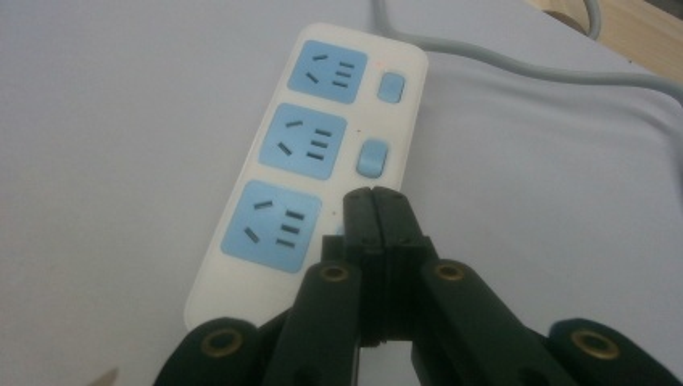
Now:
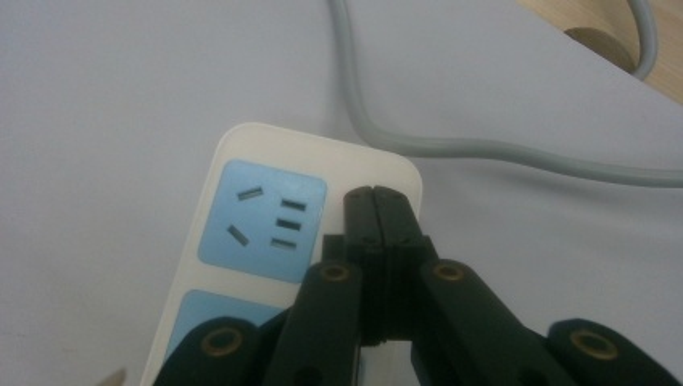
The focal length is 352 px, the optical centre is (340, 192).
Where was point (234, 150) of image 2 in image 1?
[310, 36]
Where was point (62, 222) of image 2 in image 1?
[186, 91]
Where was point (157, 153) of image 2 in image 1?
[250, 56]
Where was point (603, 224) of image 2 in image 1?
[559, 118]
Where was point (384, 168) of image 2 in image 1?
[404, 51]
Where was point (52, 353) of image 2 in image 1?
[177, 164]
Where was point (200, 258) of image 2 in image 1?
[289, 88]
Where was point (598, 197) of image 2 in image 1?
[555, 101]
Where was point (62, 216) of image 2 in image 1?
[186, 88]
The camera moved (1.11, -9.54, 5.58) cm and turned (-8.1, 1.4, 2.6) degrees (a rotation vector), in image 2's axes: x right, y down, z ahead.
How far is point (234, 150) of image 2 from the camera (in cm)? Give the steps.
Same point in image 1: (310, 36)
Lens distortion: small
Corrected for the turn = (310, 36) rotated by (8.1, -1.4, -2.6) degrees = (290, -27)
Parallax in y = -27 − 150 = -177 px
Pixels from centre = -27 − 192 = -219 px
Depth = (focal length × move down − pixels from centre × move ahead) / parallax = (352 × (-9.54) − (-219) × 5.58) / (-177) = (-3358.08 − (-1222.02)) / (-177) = -2136.06 / (-177) = 12.1 cm
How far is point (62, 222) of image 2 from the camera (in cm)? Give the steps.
Same point in image 1: (186, 91)
Lens distortion: small
Corrected for the turn = (186, 91) rotated by (8.1, -1.4, -2.6) degrees = (161, 41)
Parallax in y = 41 − 222 = -181 px
Pixels from centre = 41 − 192 = -151 px
Depth = (focal length × move down − pixels from centre × move ahead) / parallax = (352 × (-9.54) − (-151) × 5.58) / (-181) = (-3358.08 − (-842.58)) / (-181) = -2515.5 / (-181) = 13.9 cm
